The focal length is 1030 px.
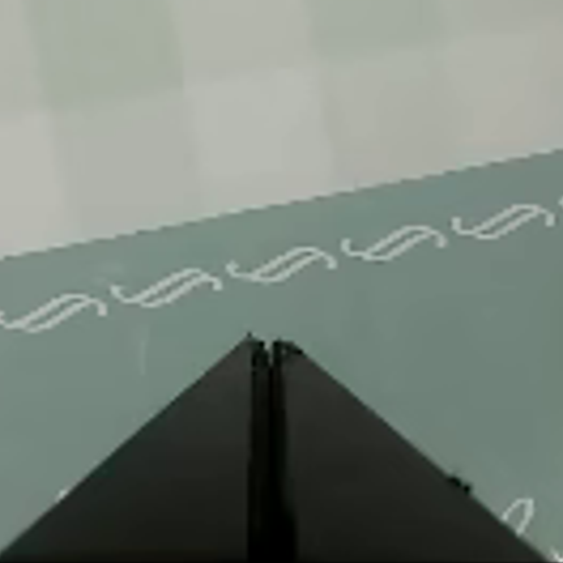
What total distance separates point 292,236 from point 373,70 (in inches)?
2.16

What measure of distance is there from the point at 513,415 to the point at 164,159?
5.41 inches

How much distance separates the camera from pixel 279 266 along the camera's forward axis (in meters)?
0.308

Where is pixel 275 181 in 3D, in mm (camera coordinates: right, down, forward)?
(-2, -30, 302)

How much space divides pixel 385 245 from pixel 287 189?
35 millimetres

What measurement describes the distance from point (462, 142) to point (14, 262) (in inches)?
5.39

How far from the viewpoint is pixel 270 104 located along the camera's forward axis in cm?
29.6

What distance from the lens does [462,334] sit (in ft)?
1.054

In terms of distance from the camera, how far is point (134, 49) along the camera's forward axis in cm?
28.7

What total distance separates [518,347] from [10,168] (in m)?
0.164

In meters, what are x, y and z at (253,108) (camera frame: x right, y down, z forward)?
(-0.008, -0.050, 0.296)

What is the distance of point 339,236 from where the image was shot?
309 mm

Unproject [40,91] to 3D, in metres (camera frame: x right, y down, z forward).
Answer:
(-0.068, -0.053, 0.286)

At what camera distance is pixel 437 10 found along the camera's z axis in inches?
11.68

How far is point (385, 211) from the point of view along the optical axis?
309 millimetres

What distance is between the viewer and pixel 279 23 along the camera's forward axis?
0.291 metres

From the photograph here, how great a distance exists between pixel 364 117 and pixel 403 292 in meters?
0.055

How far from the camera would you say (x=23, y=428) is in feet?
1.009
